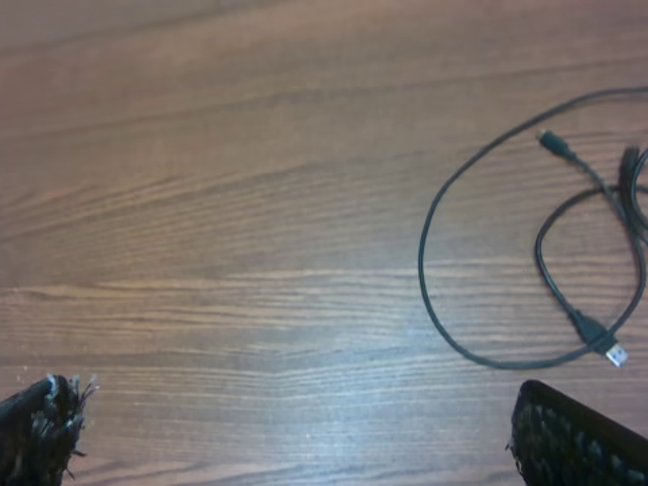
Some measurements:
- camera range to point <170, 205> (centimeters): 46.3
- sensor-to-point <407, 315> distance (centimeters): 38.0
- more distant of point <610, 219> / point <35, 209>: point <35, 209>
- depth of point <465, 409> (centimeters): 34.4
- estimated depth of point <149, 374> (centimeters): 39.3
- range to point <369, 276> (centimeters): 39.9
